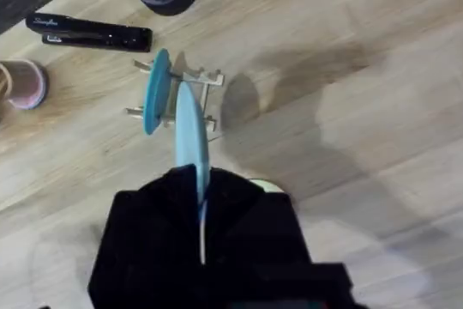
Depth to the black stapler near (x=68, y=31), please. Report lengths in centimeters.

45

